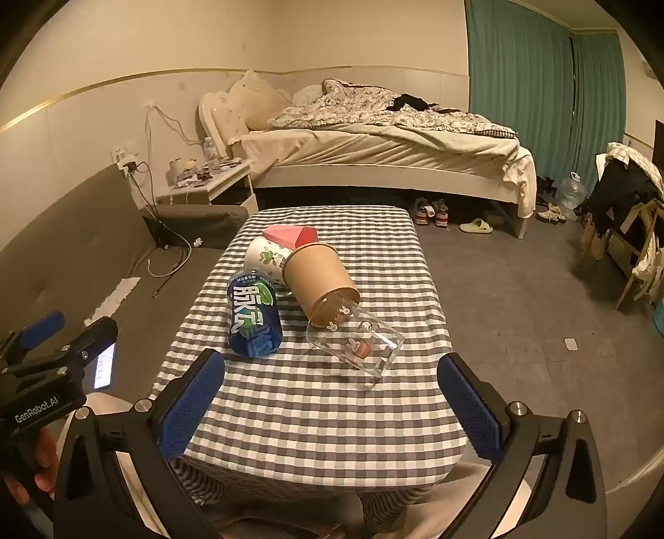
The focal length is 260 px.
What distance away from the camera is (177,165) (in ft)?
3.53

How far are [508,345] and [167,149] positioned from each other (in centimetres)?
191.1

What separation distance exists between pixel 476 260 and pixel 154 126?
1.89 metres

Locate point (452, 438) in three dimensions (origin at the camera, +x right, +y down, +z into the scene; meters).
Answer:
(0.126, 0.167, 0.208)

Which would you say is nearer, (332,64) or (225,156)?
(225,156)

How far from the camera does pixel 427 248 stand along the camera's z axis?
4.389 ft

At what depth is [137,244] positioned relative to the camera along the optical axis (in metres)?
0.86

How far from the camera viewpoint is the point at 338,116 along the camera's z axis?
1.33 meters

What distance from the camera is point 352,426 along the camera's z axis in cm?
23.5

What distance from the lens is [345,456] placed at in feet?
0.69

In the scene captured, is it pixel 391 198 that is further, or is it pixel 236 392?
pixel 391 198

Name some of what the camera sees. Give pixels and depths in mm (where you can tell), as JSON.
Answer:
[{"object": "checked table", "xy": [324, 415], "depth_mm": 247}, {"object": "pink box", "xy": [291, 236], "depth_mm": 421}, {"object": "blue-labelled water bottle", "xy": [253, 319]}, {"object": "white printed paper cup", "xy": [266, 257], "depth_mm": 377}, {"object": "brown paper cup", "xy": [318, 282], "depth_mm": 307}]

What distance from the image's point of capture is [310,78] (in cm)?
216.0

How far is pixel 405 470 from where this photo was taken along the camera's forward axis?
19.0 cm

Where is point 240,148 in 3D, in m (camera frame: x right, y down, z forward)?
(-0.581, -0.832, 1.413)

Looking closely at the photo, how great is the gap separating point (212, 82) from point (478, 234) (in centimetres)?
209.0

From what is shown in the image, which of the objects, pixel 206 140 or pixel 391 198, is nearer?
pixel 206 140

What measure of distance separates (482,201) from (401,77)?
1.62 metres
